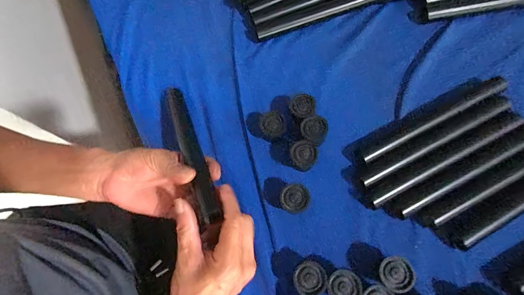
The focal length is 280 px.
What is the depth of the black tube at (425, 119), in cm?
37.4
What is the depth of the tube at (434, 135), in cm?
36.3
